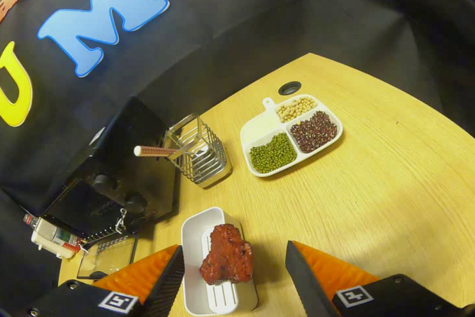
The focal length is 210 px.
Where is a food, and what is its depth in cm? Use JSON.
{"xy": [270, 156], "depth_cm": 30.2}
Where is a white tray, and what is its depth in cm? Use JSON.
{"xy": [264, 125], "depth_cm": 35.0}
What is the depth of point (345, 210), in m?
0.202
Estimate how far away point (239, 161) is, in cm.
35.5
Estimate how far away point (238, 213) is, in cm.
28.6
